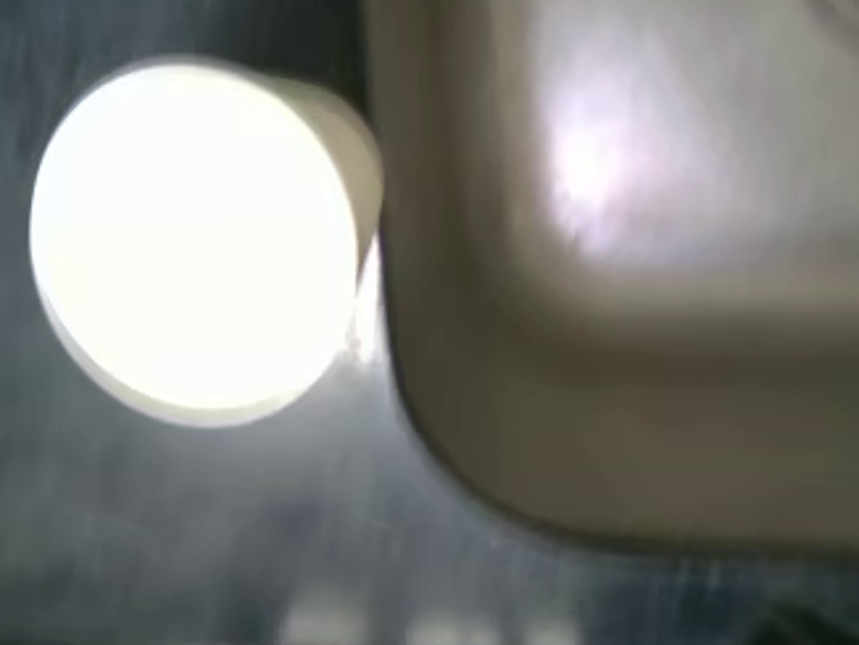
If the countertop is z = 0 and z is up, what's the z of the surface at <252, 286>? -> 0.094 meters
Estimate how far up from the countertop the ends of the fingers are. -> 0.178 meters
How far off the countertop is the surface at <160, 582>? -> 0.000 meters
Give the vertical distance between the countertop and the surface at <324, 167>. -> 0.093 meters
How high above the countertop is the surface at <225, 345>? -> 0.095 meters
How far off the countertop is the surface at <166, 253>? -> 0.094 meters
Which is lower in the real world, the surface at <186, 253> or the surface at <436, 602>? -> the surface at <436, 602>
